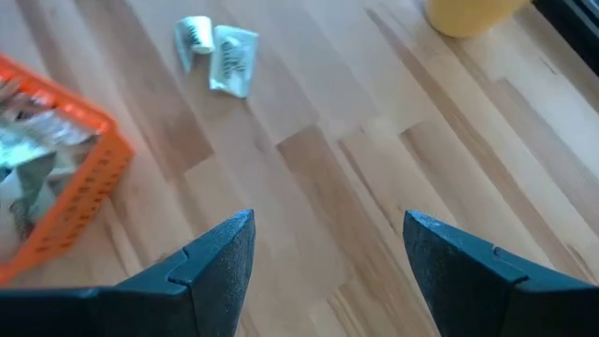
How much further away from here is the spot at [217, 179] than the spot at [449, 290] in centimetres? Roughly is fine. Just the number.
16
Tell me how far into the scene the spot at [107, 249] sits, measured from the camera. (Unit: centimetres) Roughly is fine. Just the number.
23
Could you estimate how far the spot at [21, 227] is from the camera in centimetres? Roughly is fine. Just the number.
18
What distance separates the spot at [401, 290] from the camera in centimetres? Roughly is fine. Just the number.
22
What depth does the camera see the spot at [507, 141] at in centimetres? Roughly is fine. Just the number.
25
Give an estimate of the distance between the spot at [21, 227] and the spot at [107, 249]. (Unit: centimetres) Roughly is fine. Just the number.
5
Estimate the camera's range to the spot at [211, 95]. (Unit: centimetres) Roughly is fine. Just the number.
26
